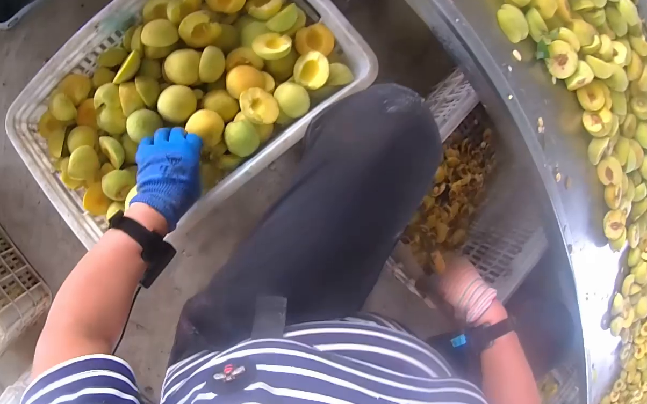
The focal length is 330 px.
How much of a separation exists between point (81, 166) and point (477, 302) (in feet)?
2.025

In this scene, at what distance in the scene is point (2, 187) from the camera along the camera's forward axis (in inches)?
21.41

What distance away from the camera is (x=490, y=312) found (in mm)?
403

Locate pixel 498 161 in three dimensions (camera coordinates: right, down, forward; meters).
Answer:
(0.519, -0.122, 0.871)

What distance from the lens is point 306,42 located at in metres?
0.487

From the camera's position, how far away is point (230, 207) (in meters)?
0.720

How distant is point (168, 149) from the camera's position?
0.388m

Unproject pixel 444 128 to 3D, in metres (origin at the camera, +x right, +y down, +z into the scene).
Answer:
(0.197, -0.117, 0.498)

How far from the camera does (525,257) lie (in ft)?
1.939

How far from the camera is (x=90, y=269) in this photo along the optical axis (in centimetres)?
25.1

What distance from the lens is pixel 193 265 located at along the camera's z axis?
71.7cm

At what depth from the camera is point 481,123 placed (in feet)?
2.799

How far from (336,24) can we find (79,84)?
1.397ft

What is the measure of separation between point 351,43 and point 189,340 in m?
0.474

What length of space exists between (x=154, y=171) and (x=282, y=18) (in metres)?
0.303

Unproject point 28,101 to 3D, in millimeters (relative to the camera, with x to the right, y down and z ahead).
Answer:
(-460, -175, 352)
